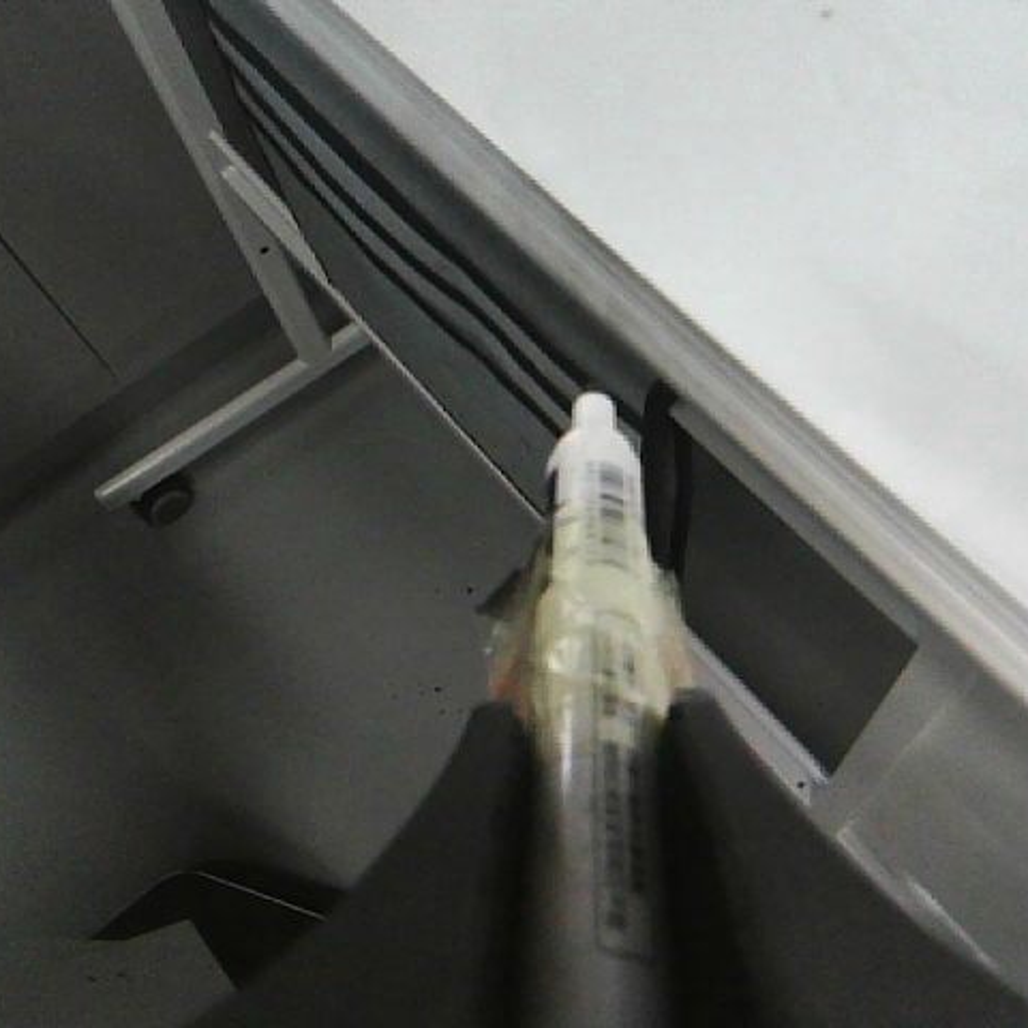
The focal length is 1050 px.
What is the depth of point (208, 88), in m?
0.826
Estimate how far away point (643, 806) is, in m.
0.099
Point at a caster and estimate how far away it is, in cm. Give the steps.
Pixel: (168, 502)
Endpoints: (145, 519), (189, 482)
Apparent size = √((189 - 145)² + (519 - 482)²) = 57 px
True size ≈ 6.2 cm
Depth = focal length × true size / apparent size = 1050 × 6.2 / 57 = 114.2 cm
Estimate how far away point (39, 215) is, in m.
0.950
